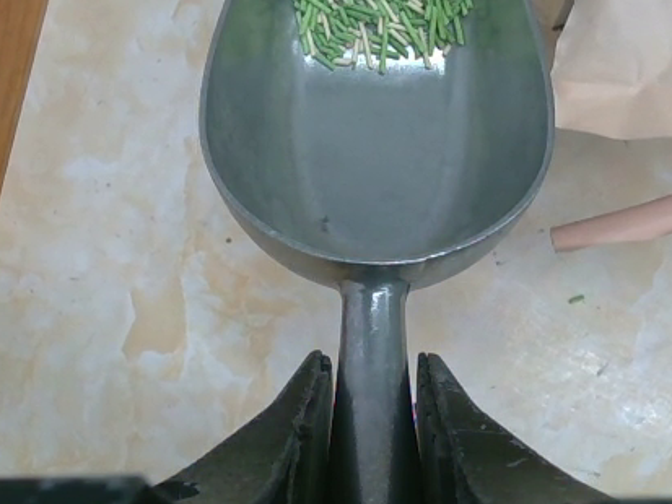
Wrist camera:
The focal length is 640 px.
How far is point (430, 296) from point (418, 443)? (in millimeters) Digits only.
142
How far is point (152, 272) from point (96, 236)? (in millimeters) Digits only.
31
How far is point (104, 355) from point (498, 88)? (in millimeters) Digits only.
210
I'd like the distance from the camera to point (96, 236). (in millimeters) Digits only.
292
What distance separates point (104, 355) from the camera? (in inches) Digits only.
11.3
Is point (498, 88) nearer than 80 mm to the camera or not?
No
